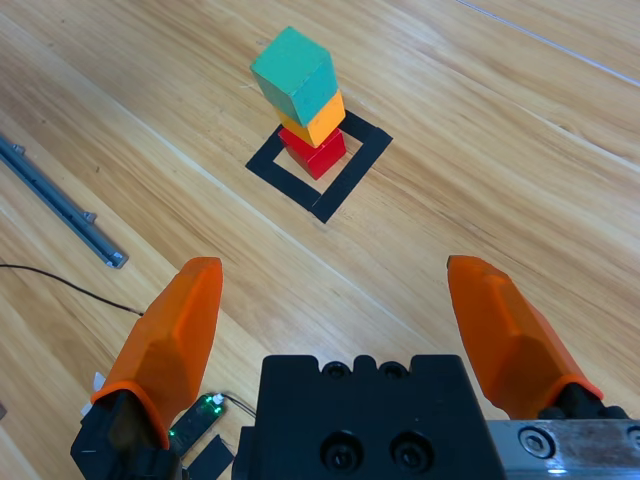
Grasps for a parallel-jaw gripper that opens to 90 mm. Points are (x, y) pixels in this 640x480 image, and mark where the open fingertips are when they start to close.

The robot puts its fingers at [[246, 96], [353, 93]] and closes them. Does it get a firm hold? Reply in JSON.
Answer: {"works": true}

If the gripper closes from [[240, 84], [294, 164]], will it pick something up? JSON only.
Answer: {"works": false, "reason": "slips"}

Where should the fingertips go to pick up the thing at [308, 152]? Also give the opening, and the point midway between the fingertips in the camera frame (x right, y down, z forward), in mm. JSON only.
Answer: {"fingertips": [[245, 79], [354, 107]], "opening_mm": 90, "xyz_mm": [-16, -115, 288]}

